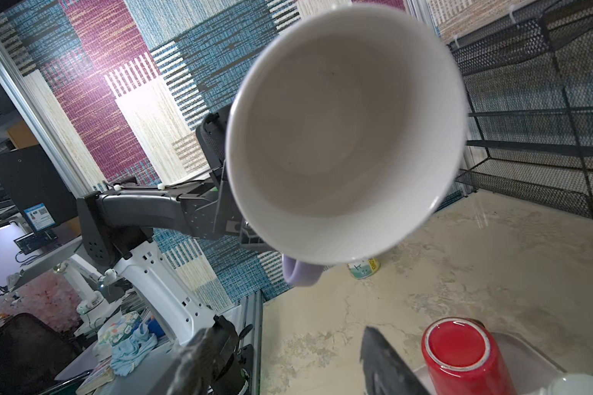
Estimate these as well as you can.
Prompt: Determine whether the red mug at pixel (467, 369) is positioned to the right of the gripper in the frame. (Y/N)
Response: Y.

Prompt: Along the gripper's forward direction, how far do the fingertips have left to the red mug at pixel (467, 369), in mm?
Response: 116 mm.

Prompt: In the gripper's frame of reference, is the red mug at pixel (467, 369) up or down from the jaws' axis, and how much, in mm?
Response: Down by 206 mm.

